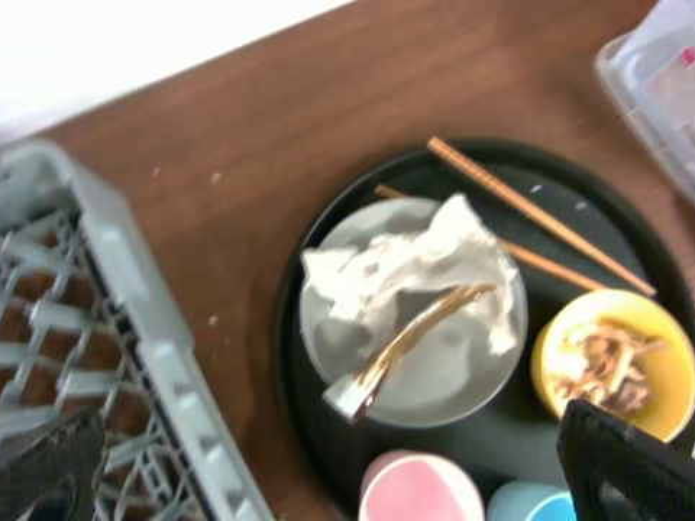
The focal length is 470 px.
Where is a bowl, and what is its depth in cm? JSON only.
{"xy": [626, 308], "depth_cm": 38.0}
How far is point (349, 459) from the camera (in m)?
0.373
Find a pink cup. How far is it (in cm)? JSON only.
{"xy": [416, 486], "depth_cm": 30.5}
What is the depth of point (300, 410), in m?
0.378
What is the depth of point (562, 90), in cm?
46.6
